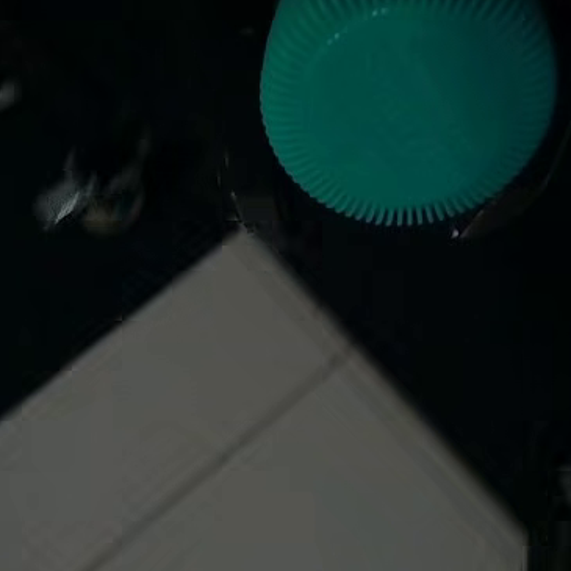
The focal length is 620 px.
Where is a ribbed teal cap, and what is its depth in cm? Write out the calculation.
Pixel: (410, 85)
Edge pixels: (262, 73), (557, 73)
Size in pixels = 557 - 262 = 295 px
True size: about 3.3 cm
Depth = focal length * true size / size in pixels = 620 * 3.3 / 295 = 6.9 cm
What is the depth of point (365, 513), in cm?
60.1
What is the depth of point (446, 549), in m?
0.58
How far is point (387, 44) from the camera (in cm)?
6.3
